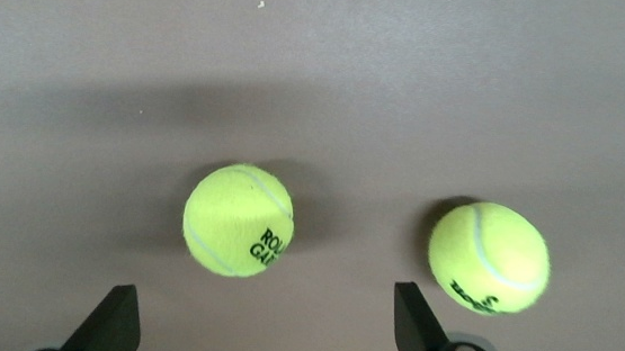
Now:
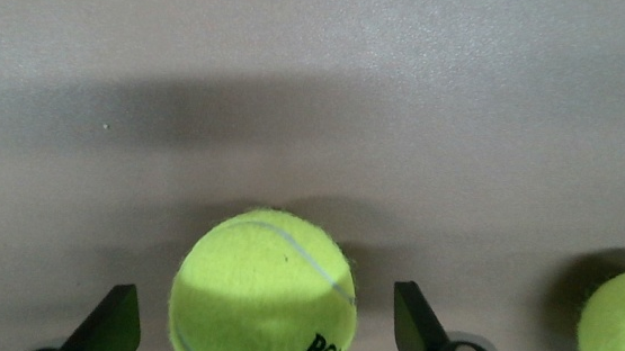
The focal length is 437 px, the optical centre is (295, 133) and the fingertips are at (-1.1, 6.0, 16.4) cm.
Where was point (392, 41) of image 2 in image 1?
[323, 63]
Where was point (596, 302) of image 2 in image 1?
[440, 225]
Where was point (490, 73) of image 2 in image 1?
[383, 85]
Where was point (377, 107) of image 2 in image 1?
[313, 104]
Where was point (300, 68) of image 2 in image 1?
[265, 78]
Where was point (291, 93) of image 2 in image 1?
[259, 94]
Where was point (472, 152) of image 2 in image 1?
[372, 134]
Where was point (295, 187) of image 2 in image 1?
[261, 153]
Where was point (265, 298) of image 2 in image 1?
[239, 207]
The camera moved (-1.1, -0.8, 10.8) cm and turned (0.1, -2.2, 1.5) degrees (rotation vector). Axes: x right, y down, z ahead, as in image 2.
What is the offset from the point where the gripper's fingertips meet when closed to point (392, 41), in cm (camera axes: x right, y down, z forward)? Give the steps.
Same point in image 1: (323, 63)
Lens distortion: small
With the camera's turn undone = (323, 63) rotated by (-0.1, 2.2, -1.5) degrees = (338, 63)
Disparity in x = 338 - 392 = -54 px
Pixels from centre = 338 - 295 = 43 px
Depth = (focal length × move right - pixels from centre × move ahead) / disparity = (437 × (-1.1) - 43 × 10.8) / (-54) = (-480.7 - 464.4) / (-54) = -945.1 / (-54) = 17.5 cm
Right of the camera = (x - centre x) × depth / focal length = (392 - 295) × 17.5 / 437 = 3.9 cm
Down from the camera = (y - centre y) × depth / focal length = (41 - 133) × 17.5 / 437 = -3.7 cm
Offset = (right, down, depth) - fingertips = (3.9, -3.7, 17.5) - (-1.1, 6.0, 16.4) = (5.0, -9.7, 1.1) cm
Is that point where the fingertips would close? no
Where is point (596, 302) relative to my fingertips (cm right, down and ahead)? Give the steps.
Same point in image 1: (440, 225)
Lens distortion: small
With the camera's turn undone = (440, 225) rotated by (-0.1, 2.2, -1.5) degrees = (461, 223)
Disparity in x = 461 - 596 = -135 px
Pixels from centre = 461 - 295 = 166 px
Depth = (focal length × move right - pixels from centre × move ahead) / disparity = (437 × (-1.1) - 166 × 10.8) / (-135) = (-480.7 - 1792.8) / (-135) = -2273.5 / (-135) = 16.8 cm
Right of the camera ≈ 11.7 cm
Down from the camera ≈ 6.6 cm
Offset = (right, down, depth) - fingertips = (11.7, 6.6, 16.8) - (-1.1, 6.0, 16.4) = (12.8, 0.6, 0.4) cm
Is that point where the fingertips would close? no
